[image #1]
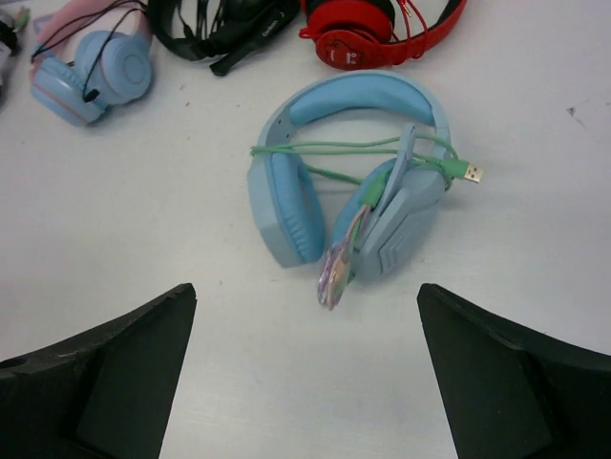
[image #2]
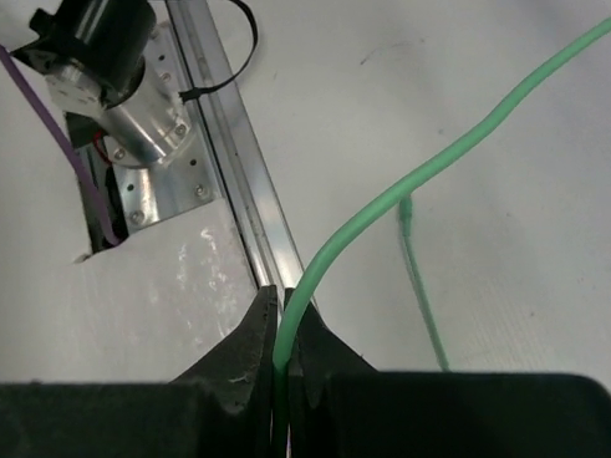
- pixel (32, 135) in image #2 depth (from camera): 46cm.
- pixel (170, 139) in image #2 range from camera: 41cm.
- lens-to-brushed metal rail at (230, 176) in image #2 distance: 42cm.
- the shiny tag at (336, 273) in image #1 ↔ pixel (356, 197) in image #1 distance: 6cm.
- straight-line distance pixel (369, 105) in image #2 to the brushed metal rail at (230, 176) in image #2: 14cm.
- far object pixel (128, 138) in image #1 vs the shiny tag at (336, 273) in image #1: Pixel (128, 138) in image #1.
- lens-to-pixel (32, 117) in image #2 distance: 46cm.
